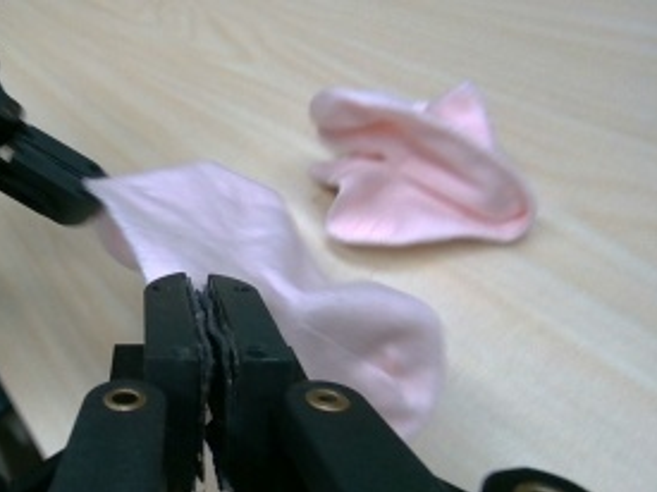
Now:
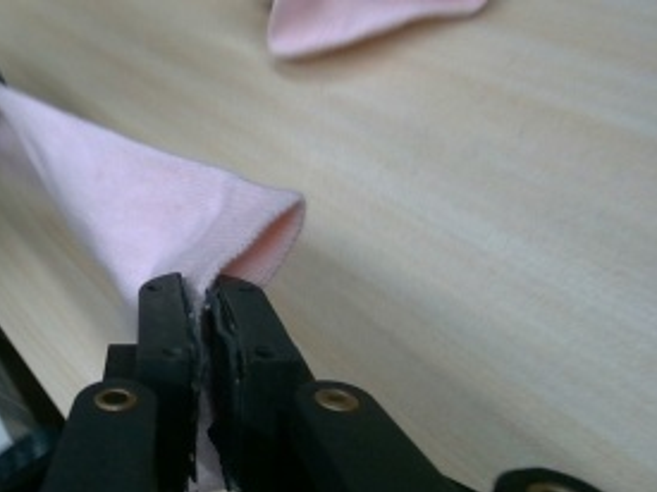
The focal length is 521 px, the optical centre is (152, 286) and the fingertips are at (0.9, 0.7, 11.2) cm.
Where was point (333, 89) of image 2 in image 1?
[381, 277]
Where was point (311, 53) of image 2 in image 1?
[367, 245]
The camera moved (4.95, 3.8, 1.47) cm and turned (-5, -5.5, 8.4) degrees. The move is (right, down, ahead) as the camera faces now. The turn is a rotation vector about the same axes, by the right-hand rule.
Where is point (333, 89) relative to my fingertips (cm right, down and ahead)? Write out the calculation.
In image 1: (381, 277)
Lens distortion: small
Without the rotation = (381, 277) rotated by (5, 5.5, -8.4) degrees = (438, 191)
Disparity in x = 438 - 333 = 105 px
Pixels from centre = 438 - 152 = 286 px
Depth = (focal length * move right - pixels from centre * move ahead) / disparity = (521 * 4.95 - 286 * 1.47) / 105 = (2578.95 - 420.42) / 105 = 2158.53 / 105 = 20.6 cm
Right of the camera = (x - centre x) * depth / focal length = (333 - 152) * 20.6 / 521 = 7.2 cm
Down from the camera = (y - centre y) * depth / focal length = (89 - 286) * 20.6 / 521 = -7.8 cm
Offset = (right, down, depth) - fingertips = (7.2, -7.8, 20.6) - (0.9, 0.7, 11.2) = (6.3, -8.5, 9.4) cm
Is that point where the fingertips would close? no
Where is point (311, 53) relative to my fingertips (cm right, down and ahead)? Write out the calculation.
In image 1: (367, 245)
Lens distortion: small
Without the rotation = (367, 245) rotated by (5, 5.5, -8.4) degrees = (419, 159)
Disparity in x = 419 - 311 = 108 px
Pixels from centre = 419 - 152 = 267 px
Depth = (focal length * move right - pixels from centre * move ahead) / disparity = (521 * 4.95 - 267 * 1.47) / 108 = (2578.95 - 392.49) / 108 = 2186.46 / 108 = 20.2 cm
Right of the camera = (x - centre x) * depth / focal length = (311 - 152) * 20.2 / 521 = 6.2 cm
Down from the camera = (y - centre y) * depth / focal length = (53 - 286) * 20.2 / 521 = -9.0 cm
Offset = (right, down, depth) - fingertips = (6.2, -9.0, 20.2) - (0.9, 0.7, 11.2) = (5.3, -9.7, 9.0) cm
Is that point where the fingertips would close? no
